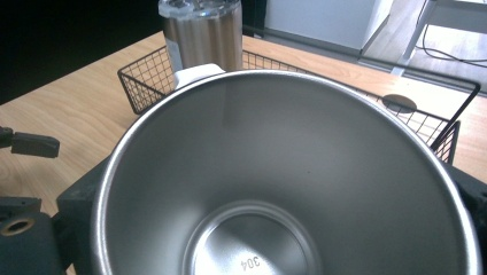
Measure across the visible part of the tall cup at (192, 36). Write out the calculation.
Physical size: about 8.3 cm
Edge pixels: (164, 36), (241, 36)
Apparent size = 241 - 164 = 77 px
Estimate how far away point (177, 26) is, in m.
0.243
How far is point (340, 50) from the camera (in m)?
1.738
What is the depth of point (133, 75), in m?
0.479
